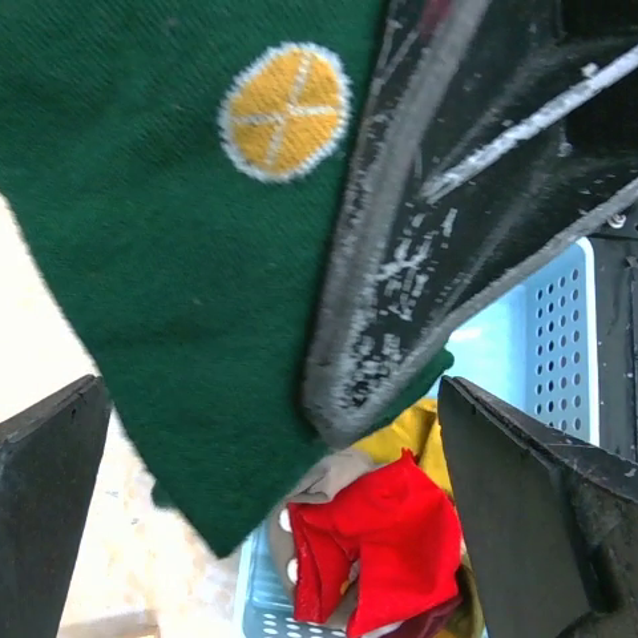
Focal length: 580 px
1. From fingertips to the dark green sock at (169, 189), what's the distance?
8.5 centimeters
